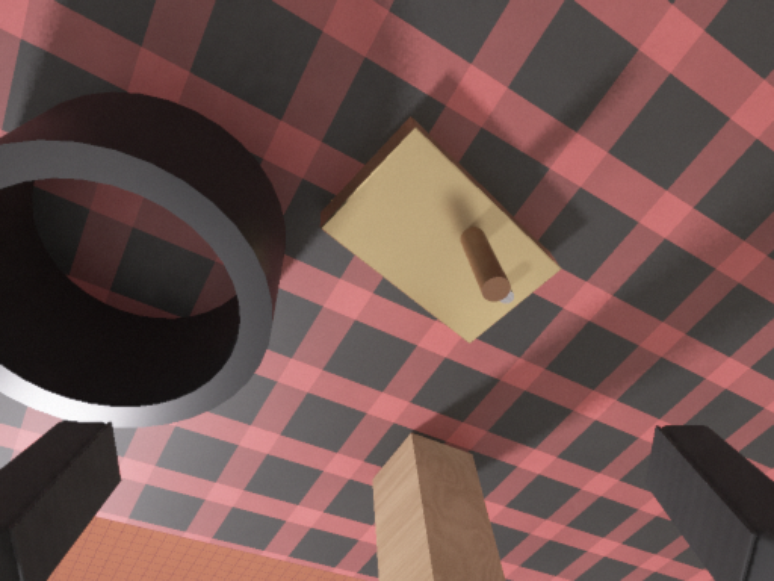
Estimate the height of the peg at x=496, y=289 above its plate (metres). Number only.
0.033

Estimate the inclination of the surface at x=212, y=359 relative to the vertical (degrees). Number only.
0

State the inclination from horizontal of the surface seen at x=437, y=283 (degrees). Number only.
0

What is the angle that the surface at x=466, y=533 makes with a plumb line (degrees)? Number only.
0

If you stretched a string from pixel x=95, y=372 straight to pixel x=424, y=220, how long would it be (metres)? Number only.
0.120

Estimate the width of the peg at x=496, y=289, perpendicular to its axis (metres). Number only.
0.009

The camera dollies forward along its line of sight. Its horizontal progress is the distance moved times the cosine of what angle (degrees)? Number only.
57

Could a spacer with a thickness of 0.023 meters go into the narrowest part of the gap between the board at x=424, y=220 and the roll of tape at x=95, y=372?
no

